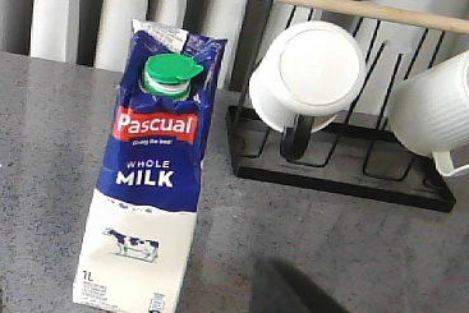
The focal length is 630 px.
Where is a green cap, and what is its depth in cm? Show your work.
Location: (169, 72)
Endpoints: (145, 70), (190, 78)
Size in the image = √((190 - 145)² + (78 - 70)²) = 46 px
True size ≈ 2.8 cm
Distance from the camera = focal length × true size / size in the image = 630 × 2.8 / 46 = 38.3 cm
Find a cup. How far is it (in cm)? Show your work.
Location: (311, 72)
Endpoints: (264, 122), (348, 32)
Size in the image = √((348 - 264)² + (122 - 32)²) = 123 px
True size ≈ 11.6 cm
Distance from the camera = focal length × true size / size in the image = 630 × 11.6 / 123 = 59.4 cm
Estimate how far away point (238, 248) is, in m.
0.548
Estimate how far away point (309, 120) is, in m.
0.560
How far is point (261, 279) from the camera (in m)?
0.113
